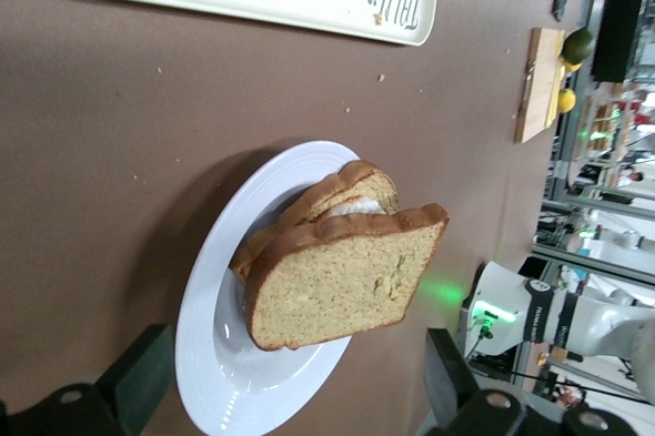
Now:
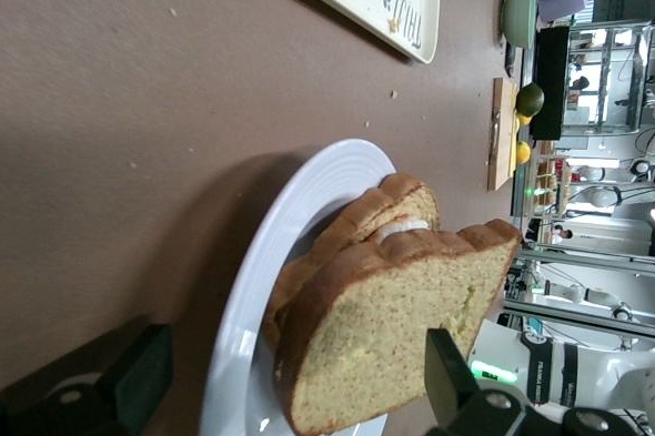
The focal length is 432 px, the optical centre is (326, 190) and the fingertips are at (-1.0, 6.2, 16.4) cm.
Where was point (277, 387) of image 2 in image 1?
[244, 316]
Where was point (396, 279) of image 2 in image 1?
[326, 251]
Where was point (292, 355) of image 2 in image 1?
[249, 297]
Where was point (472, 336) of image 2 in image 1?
[410, 290]
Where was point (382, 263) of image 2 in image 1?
[312, 241]
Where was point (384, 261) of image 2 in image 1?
[316, 239]
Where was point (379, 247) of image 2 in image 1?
[317, 228]
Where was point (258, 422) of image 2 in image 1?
[236, 334]
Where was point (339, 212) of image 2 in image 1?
[302, 193]
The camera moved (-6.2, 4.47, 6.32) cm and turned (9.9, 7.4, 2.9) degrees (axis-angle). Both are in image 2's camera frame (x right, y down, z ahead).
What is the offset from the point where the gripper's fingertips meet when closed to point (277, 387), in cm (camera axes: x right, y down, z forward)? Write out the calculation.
Same point in image 1: (244, 316)
Lens distortion: small
Corrected for the turn = (244, 316) rotated by (-9.9, -7.4, -2.9) degrees = (185, 414)
Disparity in x = 185 - 277 = -92 px
Pixels from centre = 185 - 326 = -141 px
Depth = (focal length * move right - pixels from centre * move ahead) / disparity = (432 * (-6.2) - (-141) * 6.32) / (-92) = (-2678.4 - (-891.12)) / (-92) = -1787.28 / (-92) = 19.4 cm
Right of the camera = (x - centre x) * depth / focal length = (277 - 326) * 19.4 / 432 = -2.2 cm
Down from the camera = (y - centre y) * depth / focal length = (387 - 190) * 19.4 / 432 = 8.8 cm
From the fingertips = (right, down, depth) - fingertips = (-2.2, 8.8, 19.4) - (-1.0, 6.2, 16.4) = (-1.2, 2.6, 3.0) cm
Between the fingers? no
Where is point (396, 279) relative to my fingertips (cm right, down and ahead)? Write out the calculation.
Same point in image 1: (326, 251)
Lens distortion: small
Corrected for the turn = (326, 251) rotated by (-9.9, -7.4, -2.9) degrees = (274, 332)
Disparity in x = 274 - 396 = -122 px
Pixels from centre = 274 - 326 = -52 px
Depth = (focal length * move right - pixels from centre * move ahead) / disparity = (432 * (-6.2) - (-52) * 6.32) / (-122) = (-2678.4 - (-328.64)) / (-122) = -2349.76 / (-122) = 19.3 cm
Right of the camera = (x - centre x) * depth / focal length = (396 - 326) * 19.3 / 432 = 3.1 cm
Down from the camera = (y - centre y) * depth / focal length = (279 - 190) * 19.3 / 432 = 4.0 cm
From the fingertips = (right, down, depth) - fingertips = (3.1, 4.0, 19.3) - (-1.0, 6.2, 16.4) = (4.1, -2.2, 2.9) cm
Between the fingers? no
